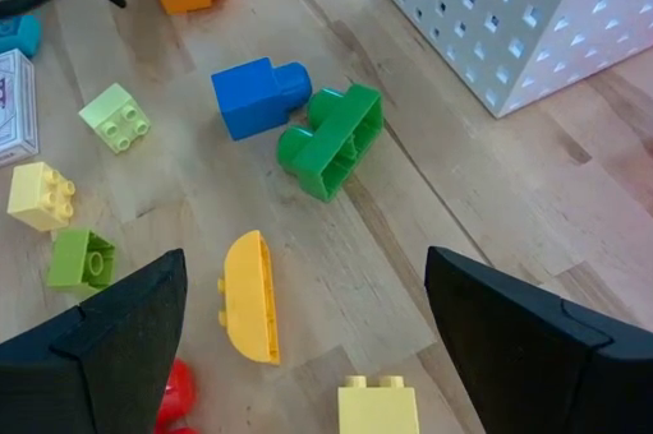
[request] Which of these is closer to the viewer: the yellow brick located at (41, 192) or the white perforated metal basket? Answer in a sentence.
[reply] The white perforated metal basket is closer to the camera.
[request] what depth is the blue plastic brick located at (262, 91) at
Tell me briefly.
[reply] Looks like 25.0 centimetres.
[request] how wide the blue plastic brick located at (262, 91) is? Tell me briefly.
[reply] Close to 5.7 centimetres.
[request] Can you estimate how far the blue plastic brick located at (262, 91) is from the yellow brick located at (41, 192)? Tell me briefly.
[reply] Approximately 14.4 centimetres.
